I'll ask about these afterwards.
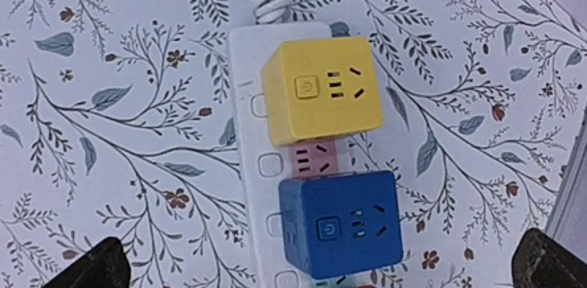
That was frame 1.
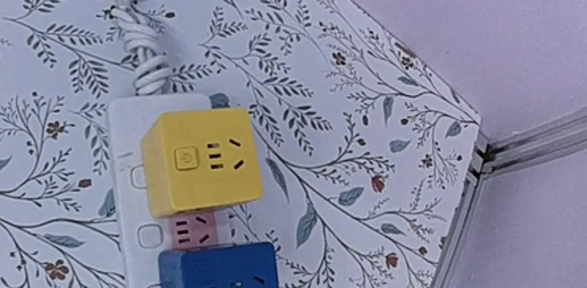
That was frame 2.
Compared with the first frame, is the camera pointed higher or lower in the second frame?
higher

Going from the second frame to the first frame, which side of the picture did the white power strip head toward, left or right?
right

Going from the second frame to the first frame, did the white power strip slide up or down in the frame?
up

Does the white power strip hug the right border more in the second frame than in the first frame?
no

